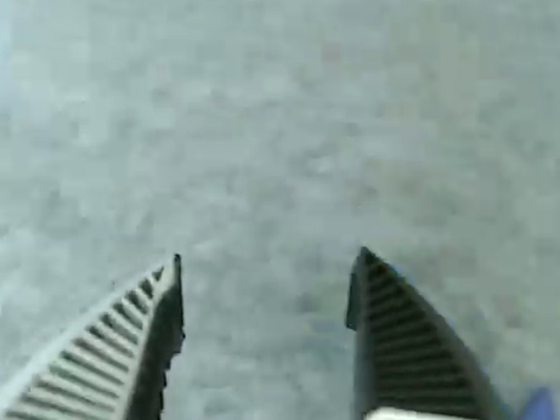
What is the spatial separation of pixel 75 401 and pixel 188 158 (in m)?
0.154

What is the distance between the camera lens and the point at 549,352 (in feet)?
0.723

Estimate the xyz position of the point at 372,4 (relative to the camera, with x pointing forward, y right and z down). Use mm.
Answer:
(264, 44, -98)

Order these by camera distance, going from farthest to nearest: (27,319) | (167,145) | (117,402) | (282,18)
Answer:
(282,18) → (167,145) → (27,319) → (117,402)

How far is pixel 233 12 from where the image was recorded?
254 mm

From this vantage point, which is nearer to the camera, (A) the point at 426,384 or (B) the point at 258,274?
(A) the point at 426,384

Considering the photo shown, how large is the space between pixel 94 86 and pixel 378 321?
18.0 centimetres

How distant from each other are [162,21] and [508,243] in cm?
17.9

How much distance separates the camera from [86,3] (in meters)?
0.248

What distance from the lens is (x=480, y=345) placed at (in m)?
0.218

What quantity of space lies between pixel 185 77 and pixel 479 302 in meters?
0.155

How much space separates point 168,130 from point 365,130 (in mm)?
86

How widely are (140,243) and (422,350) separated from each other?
143 mm

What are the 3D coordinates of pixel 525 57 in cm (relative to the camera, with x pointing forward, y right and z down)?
(26.3, 11.4, -7.1)

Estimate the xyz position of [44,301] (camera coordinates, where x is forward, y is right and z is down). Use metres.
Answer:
(0.205, -0.090, 0.035)

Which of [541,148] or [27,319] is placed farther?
[541,148]

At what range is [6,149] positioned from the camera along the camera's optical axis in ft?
0.728

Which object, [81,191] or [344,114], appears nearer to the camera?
[81,191]

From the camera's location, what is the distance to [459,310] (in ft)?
0.727

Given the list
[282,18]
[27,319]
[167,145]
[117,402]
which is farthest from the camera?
[282,18]

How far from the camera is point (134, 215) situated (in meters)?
0.219

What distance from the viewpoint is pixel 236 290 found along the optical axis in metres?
0.214

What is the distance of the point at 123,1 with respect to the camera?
0.821 feet
